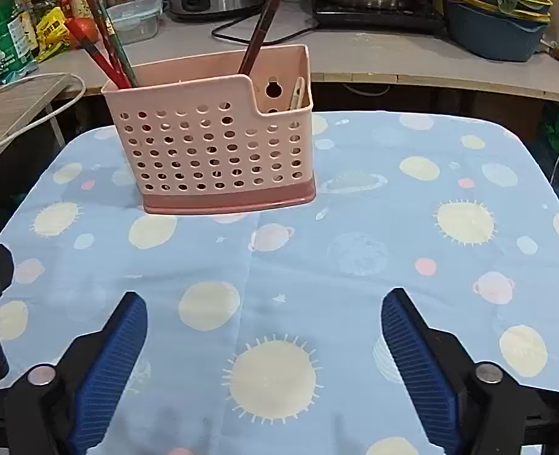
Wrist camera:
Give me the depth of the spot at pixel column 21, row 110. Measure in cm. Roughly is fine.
approximately 48 centimeters
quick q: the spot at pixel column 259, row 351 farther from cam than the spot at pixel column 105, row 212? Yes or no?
no
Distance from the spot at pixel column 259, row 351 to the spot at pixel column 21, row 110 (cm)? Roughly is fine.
approximately 52 centimeters
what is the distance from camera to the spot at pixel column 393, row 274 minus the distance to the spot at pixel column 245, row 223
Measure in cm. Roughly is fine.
approximately -6 centimeters
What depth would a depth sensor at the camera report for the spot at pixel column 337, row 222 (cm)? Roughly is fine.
approximately 36 centimeters
